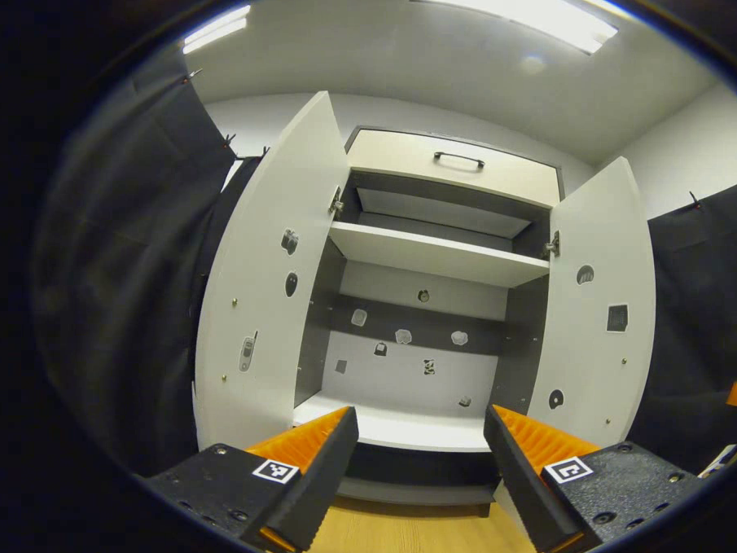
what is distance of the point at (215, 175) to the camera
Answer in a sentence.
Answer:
Seen from the camera, the point at (215, 175) lies at a depth of 30.5in.
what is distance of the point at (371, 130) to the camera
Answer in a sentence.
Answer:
Seen from the camera, the point at (371, 130) lies at a depth of 13.6in.
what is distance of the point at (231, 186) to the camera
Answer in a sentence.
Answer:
Seen from the camera, the point at (231, 186) lies at a depth of 28.9in.
